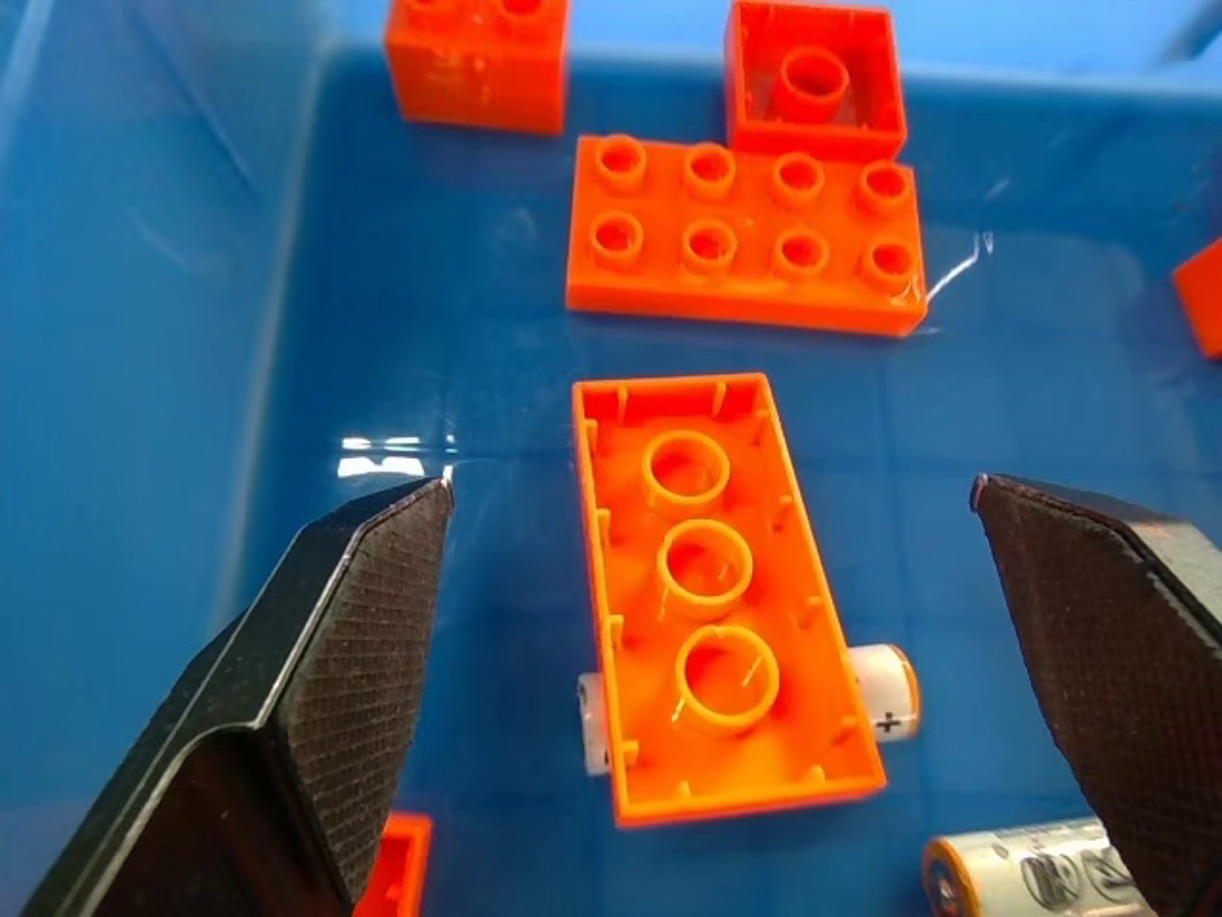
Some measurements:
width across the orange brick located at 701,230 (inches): 1.3
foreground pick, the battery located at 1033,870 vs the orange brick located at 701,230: battery
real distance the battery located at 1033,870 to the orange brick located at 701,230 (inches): 4.5
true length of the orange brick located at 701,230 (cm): 6.7
